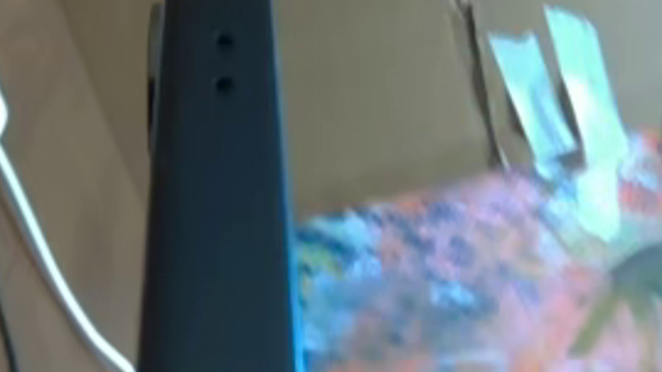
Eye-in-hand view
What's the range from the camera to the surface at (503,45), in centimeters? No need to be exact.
Depth: 99 centimeters.
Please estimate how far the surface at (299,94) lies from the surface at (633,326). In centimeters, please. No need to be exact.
About 60 centimeters apart.
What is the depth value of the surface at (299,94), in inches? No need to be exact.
39 inches from the camera.
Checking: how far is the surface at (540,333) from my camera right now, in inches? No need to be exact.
Maybe 47 inches.
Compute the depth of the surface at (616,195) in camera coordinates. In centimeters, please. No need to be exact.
111 centimeters from the camera.
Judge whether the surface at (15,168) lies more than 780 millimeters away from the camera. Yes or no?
No.
